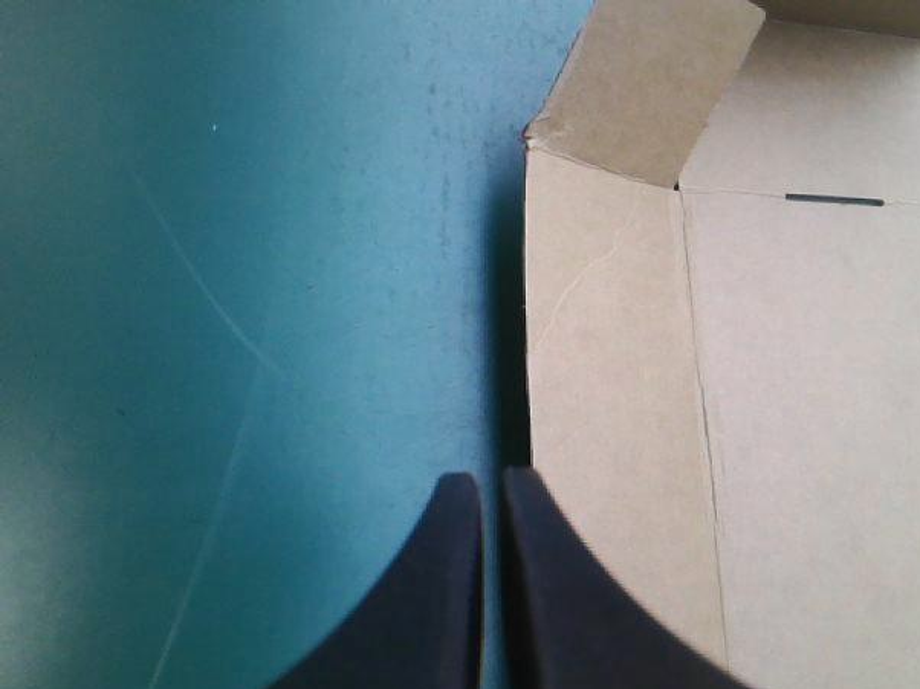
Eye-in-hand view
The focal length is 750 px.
Query: Find the box. Give the pixel, then the depth in millimeters. If something is missing from the image, reply 'skip'.
Result: (796, 459), 355 millimeters
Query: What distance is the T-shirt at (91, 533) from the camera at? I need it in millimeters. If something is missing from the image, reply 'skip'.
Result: skip
